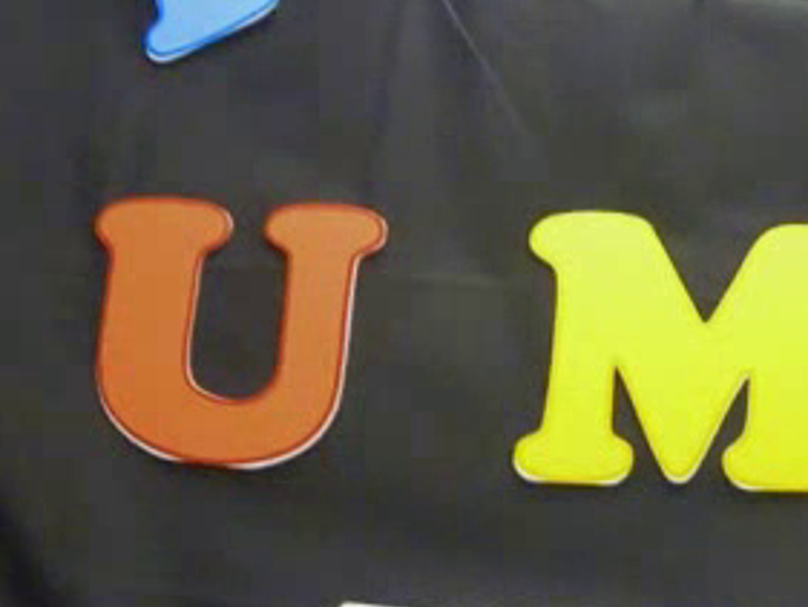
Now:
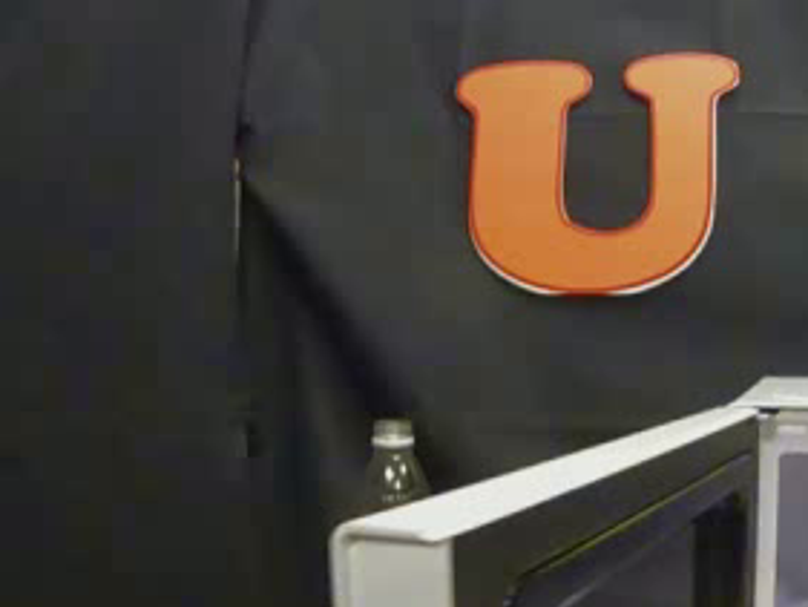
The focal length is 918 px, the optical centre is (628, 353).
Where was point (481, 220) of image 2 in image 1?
[108, 372]
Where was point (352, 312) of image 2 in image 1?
out of view
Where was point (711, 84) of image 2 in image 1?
[355, 242]
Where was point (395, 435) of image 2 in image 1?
out of view
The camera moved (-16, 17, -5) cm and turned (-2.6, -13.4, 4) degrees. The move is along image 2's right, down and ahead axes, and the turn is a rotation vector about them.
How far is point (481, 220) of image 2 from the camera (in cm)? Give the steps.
Match in image 1: (108, 372)
Lens distortion: too large to triangulate
Estimated depth ~ 95.8 cm
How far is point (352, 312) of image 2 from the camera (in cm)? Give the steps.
Match in image 1: out of view, so can't triangulate
Estimated depth ~ 94.0 cm
